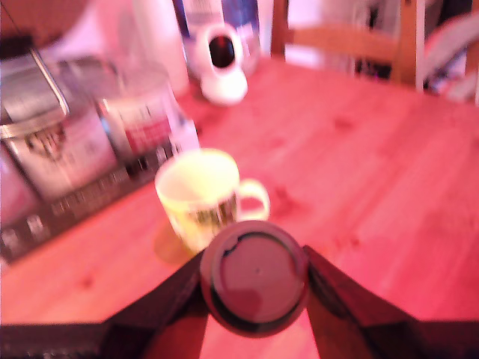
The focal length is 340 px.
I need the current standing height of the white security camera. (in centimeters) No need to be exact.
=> 11 centimeters
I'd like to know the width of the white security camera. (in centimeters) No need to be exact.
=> 8 centimeters
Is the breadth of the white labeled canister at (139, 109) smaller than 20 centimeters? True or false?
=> true
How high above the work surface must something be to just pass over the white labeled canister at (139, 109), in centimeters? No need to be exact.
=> 12 centimeters
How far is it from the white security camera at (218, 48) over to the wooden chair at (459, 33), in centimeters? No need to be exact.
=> 52 centimeters
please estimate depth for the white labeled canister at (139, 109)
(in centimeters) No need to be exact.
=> 40 centimeters
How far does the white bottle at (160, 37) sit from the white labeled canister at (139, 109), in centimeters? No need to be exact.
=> 25 centimeters
